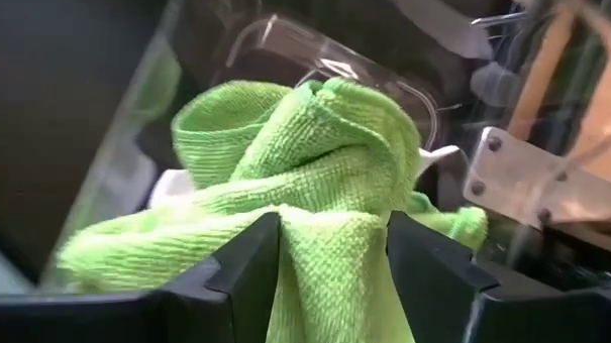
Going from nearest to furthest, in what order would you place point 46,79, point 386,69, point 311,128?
point 311,128, point 46,79, point 386,69

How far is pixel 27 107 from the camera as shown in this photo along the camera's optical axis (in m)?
0.179

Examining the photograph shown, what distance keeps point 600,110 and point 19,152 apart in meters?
0.400

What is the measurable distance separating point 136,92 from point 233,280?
0.167 meters

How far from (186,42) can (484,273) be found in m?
0.193

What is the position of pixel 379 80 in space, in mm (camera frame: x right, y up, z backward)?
(49, 61, -218)

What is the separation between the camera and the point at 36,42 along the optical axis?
177mm

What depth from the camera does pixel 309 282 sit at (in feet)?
0.327

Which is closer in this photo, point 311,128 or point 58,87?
point 311,128

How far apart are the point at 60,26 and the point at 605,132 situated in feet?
1.267

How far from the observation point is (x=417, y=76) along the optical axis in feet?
0.735

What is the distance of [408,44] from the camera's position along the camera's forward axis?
221 mm

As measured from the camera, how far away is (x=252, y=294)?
72 millimetres

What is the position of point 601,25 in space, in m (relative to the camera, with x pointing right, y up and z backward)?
(0.215, 0.106, -0.236)

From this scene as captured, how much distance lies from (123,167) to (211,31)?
0.316ft

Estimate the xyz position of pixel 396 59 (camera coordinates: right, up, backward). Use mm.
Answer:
(61, 76, -220)

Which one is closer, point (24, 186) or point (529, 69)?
point (24, 186)

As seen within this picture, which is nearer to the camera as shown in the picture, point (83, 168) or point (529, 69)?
point (83, 168)

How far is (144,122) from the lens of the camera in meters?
0.191

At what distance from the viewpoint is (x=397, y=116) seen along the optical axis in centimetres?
12.3

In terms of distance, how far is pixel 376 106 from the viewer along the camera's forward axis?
0.120 metres

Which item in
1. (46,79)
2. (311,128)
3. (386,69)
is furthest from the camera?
(386,69)

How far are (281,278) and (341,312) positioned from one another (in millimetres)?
21
